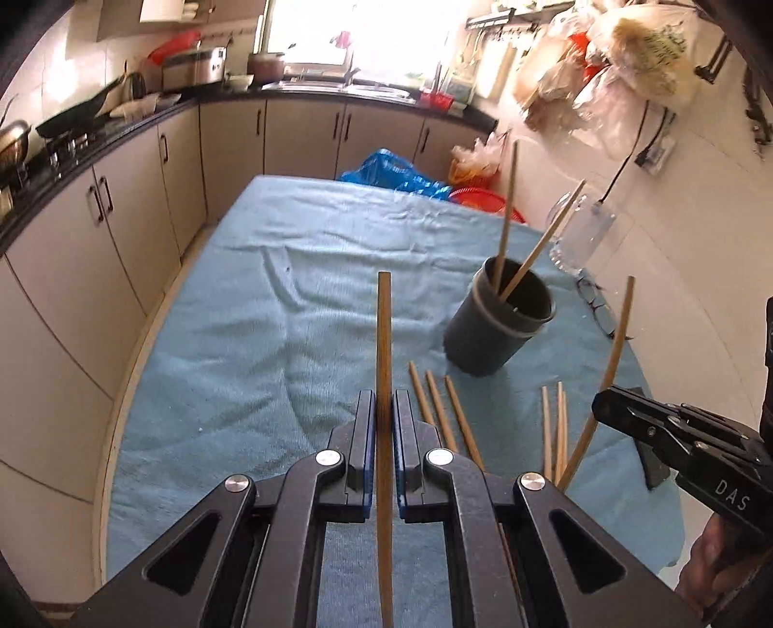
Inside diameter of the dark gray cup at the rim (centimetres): 7.1
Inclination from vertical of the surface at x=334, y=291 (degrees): 90
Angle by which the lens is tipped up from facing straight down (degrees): 43
